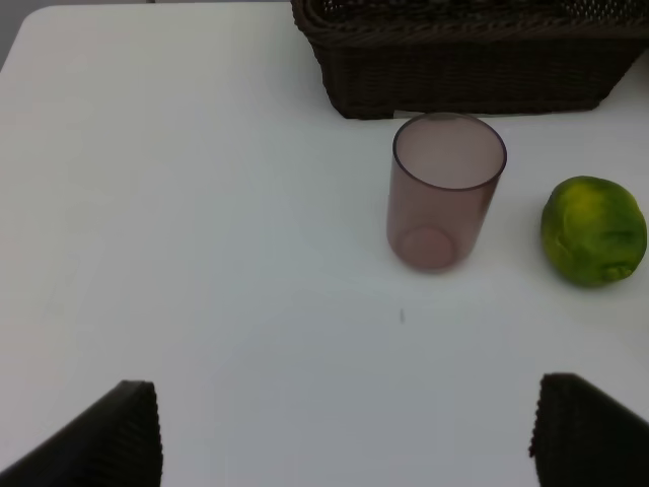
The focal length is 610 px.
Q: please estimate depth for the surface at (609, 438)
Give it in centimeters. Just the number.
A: 9.3
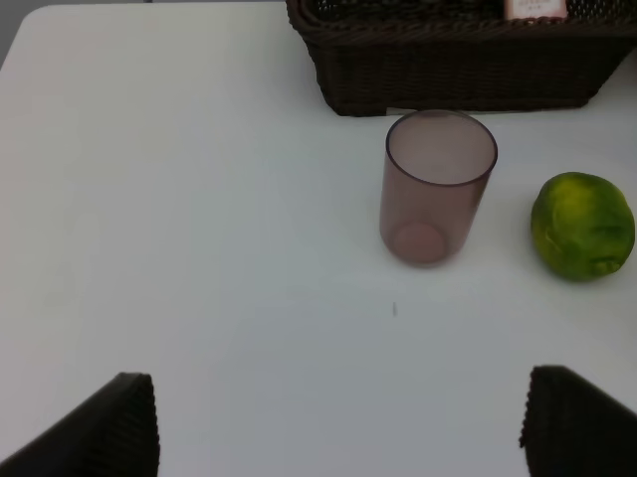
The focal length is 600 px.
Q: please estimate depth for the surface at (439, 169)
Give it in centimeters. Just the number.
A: 39.6
